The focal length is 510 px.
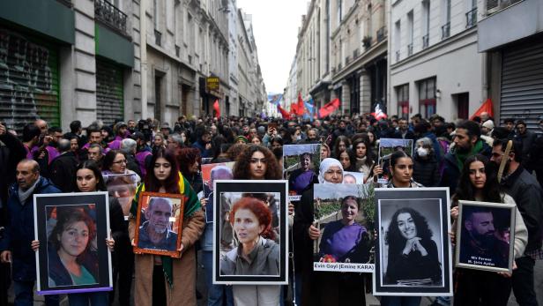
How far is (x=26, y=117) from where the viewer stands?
9.98 metres

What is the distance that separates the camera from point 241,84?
73.6 meters

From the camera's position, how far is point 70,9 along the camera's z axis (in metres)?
11.4

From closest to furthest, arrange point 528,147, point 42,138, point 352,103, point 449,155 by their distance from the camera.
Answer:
point 449,155 < point 42,138 < point 528,147 < point 352,103

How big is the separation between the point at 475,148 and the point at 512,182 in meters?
1.98

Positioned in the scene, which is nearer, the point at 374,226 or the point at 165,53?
the point at 374,226

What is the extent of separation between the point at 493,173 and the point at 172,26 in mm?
21298

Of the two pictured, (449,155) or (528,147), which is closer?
(449,155)

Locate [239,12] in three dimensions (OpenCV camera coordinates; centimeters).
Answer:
(-453, -1975, 7175)

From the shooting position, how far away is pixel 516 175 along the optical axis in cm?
438

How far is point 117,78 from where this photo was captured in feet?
52.7

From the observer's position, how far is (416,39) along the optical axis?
22609 mm

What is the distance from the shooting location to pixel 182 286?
4219mm

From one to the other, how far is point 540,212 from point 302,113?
23.9 metres

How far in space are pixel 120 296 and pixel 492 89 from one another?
13.5m

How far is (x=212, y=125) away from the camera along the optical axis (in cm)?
1576

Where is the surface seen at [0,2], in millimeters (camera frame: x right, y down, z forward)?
(-4421, -2458, 8305)

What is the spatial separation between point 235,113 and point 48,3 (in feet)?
175

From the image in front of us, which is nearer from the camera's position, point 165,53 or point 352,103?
point 165,53

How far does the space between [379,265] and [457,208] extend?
31.0 inches

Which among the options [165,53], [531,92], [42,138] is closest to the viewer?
[42,138]

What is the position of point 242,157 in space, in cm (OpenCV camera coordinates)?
(-25, 4, 443)

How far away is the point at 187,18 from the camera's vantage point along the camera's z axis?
2750 cm
